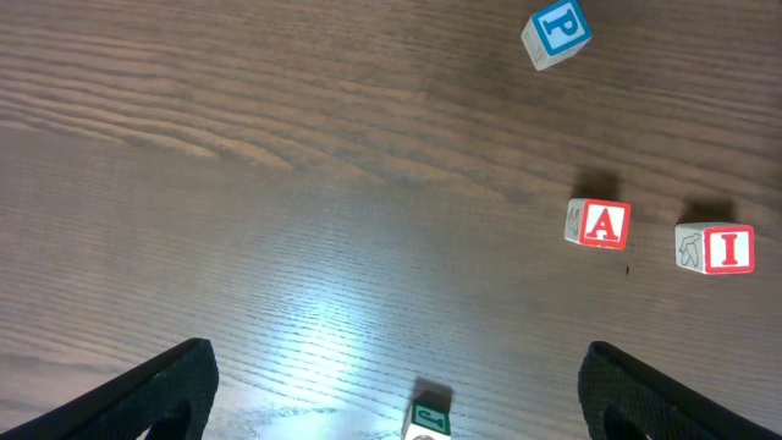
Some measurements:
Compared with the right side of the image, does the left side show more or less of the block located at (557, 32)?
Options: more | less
less
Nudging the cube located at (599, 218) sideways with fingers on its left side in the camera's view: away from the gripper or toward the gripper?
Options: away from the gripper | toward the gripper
away from the gripper
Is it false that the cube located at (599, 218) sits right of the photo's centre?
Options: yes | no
no
